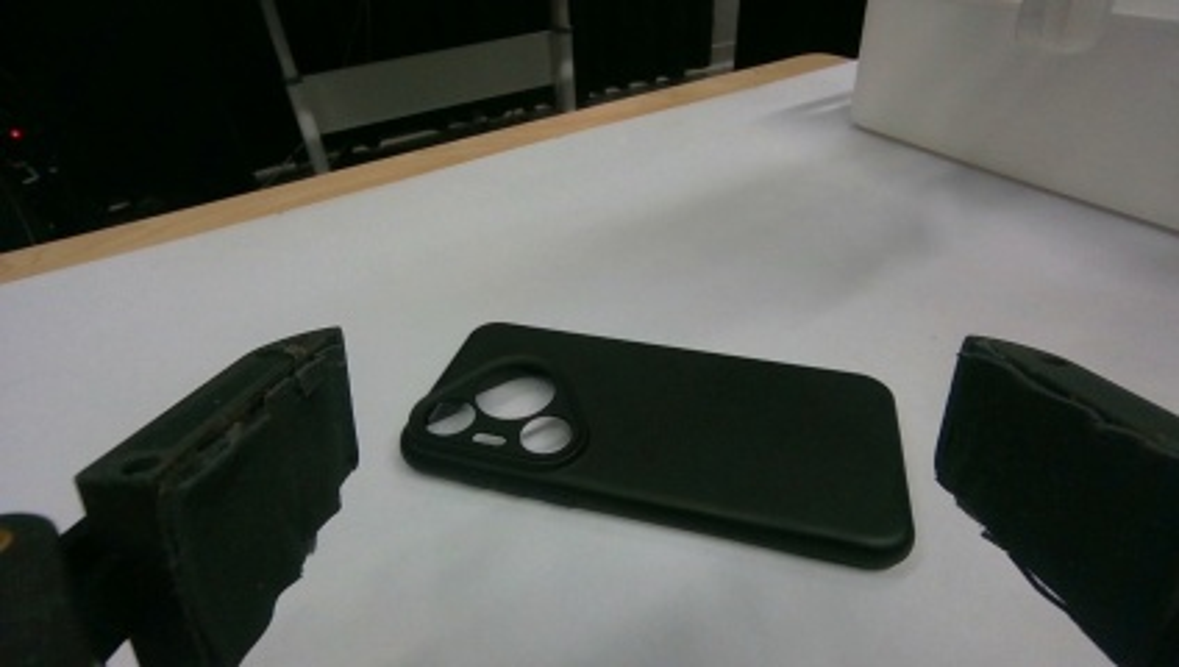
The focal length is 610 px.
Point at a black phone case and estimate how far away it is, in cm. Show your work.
Pixel: (735, 448)
Opposite edges: (437, 381), (904, 480)
Span in the image = sqrt((904 - 437)^2 + (480 - 381)^2) = 477 px
Physical span: about 16.3 cm
Depth = focal length * physical span / span in the image = 610 * 16.3 / 477 = 20.8 cm
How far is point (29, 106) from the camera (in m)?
1.49
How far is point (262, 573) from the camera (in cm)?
6.9
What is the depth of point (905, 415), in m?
0.22
